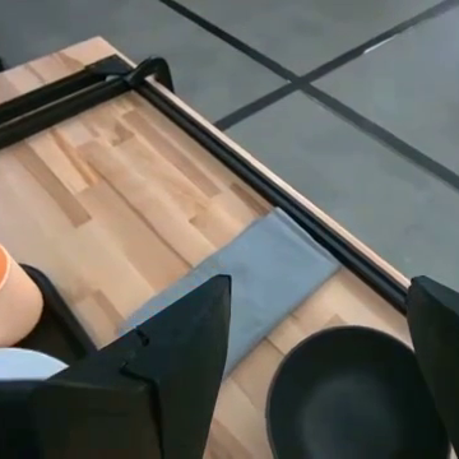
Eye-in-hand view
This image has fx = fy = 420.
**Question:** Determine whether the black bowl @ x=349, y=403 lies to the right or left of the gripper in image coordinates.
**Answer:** right

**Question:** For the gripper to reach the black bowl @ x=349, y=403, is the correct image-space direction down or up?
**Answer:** down

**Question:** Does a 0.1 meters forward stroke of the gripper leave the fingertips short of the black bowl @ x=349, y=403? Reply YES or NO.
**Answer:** YES

